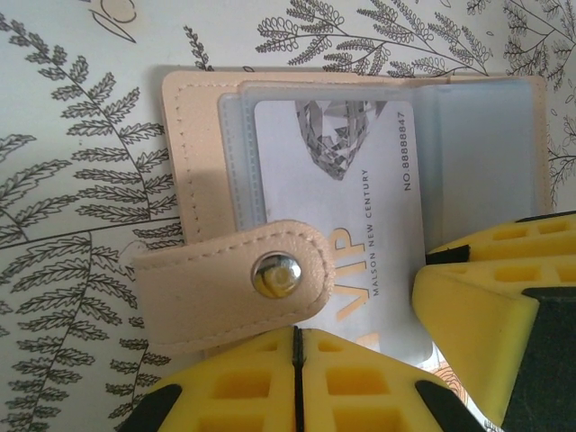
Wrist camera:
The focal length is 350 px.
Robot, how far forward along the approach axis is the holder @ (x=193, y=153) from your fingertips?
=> Approximately 17 millimeters.
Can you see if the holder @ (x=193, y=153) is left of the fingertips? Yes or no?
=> yes
